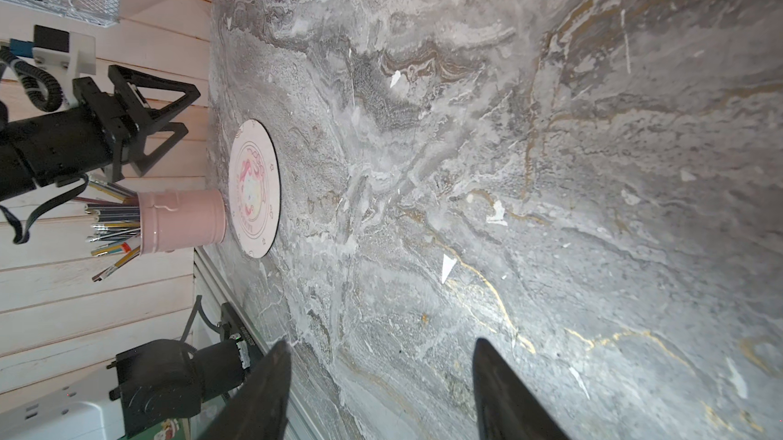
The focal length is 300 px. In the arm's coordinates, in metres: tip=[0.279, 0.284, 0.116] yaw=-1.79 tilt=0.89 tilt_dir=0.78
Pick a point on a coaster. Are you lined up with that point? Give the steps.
Coaster: at (254, 177)
Going straight down, the gripper lands at: (525, 280)
Offset right in the picture ≈ -0.369 m
Offset up in the picture ≈ 0.048 m
Picture right, in the arm's axes = (cos(yaw), sin(yaw)) = (cos(-1.79), sin(-1.79)) = (-0.217, -0.976)
Picture up, in the arm's axes = (-sin(yaw), cos(yaw)) = (0.976, -0.217)
Move = offset right × picture right + offset up × picture up = -0.369 × (-0.217, -0.976) + 0.048 × (0.976, -0.217) = (0.127, 0.350) m
Target = tip + move = (0.279, 0.284) + (0.127, 0.350) = (0.406, 0.634) m
Distance to move = √(0.127² + 0.350²) = 0.372 m
Lined up (within 0.02 m)? 0.372 ≥ 0.02, so no
